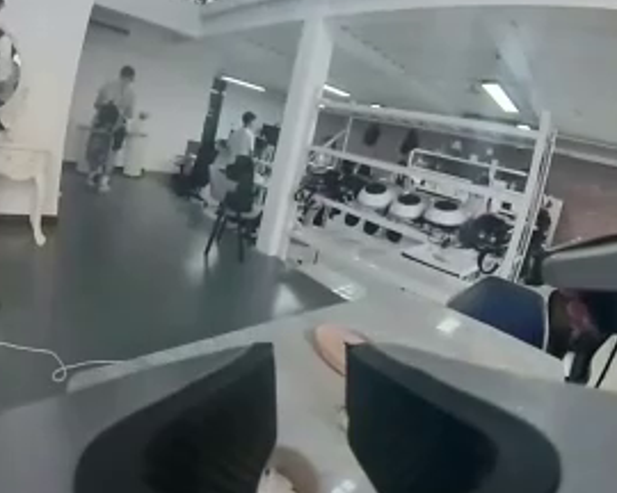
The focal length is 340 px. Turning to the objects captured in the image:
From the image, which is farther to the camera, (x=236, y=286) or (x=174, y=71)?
(x=174, y=71)

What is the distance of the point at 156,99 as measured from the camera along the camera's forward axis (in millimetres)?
5238

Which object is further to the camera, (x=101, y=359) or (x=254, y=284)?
(x=254, y=284)

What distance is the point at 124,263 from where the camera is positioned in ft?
8.390

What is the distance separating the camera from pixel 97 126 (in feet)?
12.100

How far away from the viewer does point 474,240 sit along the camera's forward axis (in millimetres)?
2191

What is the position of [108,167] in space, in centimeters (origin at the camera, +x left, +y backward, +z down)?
(259.7, -400.7, -94.6)

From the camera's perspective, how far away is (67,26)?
2.124 meters

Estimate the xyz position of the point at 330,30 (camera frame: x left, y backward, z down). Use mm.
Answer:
(-210, -2861, -2050)

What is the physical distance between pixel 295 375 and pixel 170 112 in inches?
234.94

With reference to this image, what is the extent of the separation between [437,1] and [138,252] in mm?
3142

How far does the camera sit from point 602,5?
129.2cm

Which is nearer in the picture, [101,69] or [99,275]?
[99,275]

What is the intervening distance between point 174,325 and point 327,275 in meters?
1.706

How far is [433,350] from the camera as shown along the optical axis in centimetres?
94.0

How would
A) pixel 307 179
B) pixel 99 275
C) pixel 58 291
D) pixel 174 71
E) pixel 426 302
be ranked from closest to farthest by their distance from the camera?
pixel 426 302, pixel 58 291, pixel 99 275, pixel 307 179, pixel 174 71

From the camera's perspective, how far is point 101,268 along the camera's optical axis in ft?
7.850

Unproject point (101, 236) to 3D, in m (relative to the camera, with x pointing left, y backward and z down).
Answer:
(1.870, -2.873, -0.042)

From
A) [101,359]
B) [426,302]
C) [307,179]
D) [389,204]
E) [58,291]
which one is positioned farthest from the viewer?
[307,179]

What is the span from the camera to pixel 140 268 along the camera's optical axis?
8.514 ft

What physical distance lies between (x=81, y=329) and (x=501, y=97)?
4.641 metres

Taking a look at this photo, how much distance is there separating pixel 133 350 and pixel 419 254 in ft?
8.482

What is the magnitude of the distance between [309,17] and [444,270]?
273.8 centimetres
